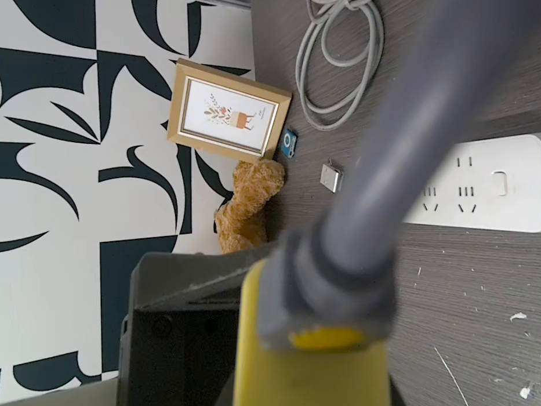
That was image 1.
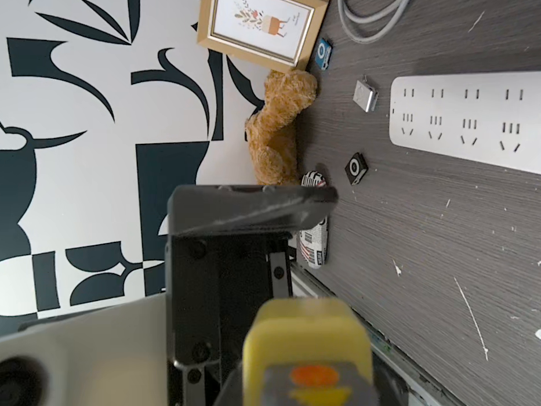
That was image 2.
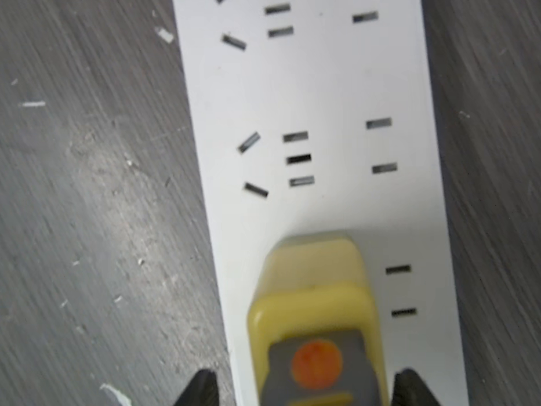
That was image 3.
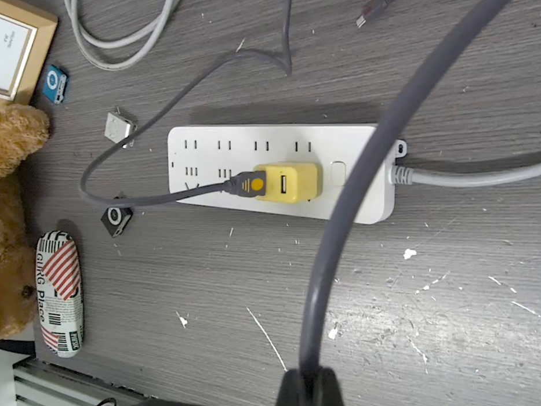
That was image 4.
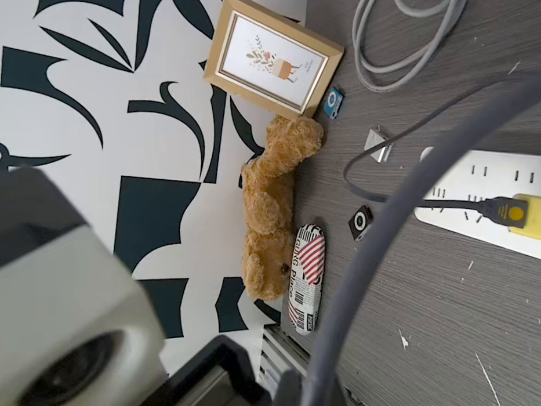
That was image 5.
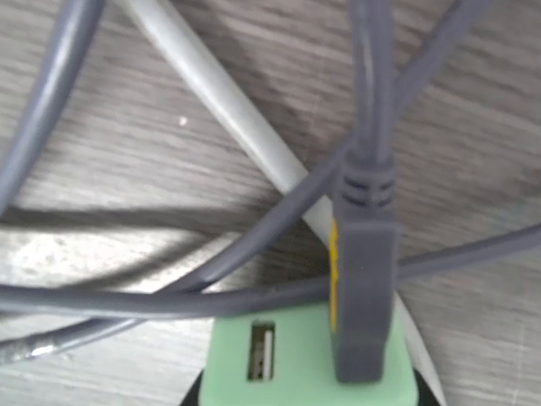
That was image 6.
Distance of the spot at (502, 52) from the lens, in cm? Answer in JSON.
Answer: {"answer_cm": 7.0}
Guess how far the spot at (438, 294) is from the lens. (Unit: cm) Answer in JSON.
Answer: {"answer_cm": 9.5}
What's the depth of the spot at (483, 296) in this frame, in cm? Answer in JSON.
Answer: {"answer_cm": 9.5}
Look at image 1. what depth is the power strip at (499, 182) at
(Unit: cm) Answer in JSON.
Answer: {"answer_cm": 30.6}
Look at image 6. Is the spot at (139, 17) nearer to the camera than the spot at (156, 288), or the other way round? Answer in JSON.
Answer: {"answer": "spot at (139, 17)"}
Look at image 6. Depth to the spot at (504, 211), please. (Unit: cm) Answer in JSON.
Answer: {"answer_cm": 8.4}
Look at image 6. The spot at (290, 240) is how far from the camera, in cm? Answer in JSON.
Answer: {"answer_cm": 9.3}
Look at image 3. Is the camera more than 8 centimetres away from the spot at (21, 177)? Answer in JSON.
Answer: {"answer": true}
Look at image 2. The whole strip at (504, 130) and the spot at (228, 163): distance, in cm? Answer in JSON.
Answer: {"answer_cm": 57.1}
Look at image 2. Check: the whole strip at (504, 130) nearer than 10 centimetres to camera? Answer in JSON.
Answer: {"answer": false}
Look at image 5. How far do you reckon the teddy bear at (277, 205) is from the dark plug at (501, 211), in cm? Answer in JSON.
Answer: {"answer_cm": 41.1}
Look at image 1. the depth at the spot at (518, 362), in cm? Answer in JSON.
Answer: {"answer_cm": 33.5}
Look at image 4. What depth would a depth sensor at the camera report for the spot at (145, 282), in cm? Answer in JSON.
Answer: {"answer_cm": 50.3}
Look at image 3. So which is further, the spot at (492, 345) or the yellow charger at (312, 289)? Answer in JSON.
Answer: {"answer": "spot at (492, 345)"}
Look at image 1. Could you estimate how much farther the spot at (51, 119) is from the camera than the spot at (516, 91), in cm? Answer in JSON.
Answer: {"answer_cm": 38.7}
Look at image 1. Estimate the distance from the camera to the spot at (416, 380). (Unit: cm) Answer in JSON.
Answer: {"answer_cm": 45.0}
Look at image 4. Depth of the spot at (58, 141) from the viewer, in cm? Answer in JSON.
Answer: {"answer_cm": 56.0}
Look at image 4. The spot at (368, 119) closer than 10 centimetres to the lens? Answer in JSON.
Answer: {"answer": false}
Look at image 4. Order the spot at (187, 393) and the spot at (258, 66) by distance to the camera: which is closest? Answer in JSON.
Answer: {"answer": "spot at (258, 66)"}
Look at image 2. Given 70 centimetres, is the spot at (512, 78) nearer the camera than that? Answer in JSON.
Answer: {"answer": true}
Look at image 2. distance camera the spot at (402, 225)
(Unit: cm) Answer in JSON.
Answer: {"answer_cm": 48.6}
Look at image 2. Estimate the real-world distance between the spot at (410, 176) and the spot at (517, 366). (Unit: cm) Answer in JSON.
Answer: {"answer_cm": 21.2}
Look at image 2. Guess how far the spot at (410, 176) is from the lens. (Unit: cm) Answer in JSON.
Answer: {"answer_cm": 46.1}
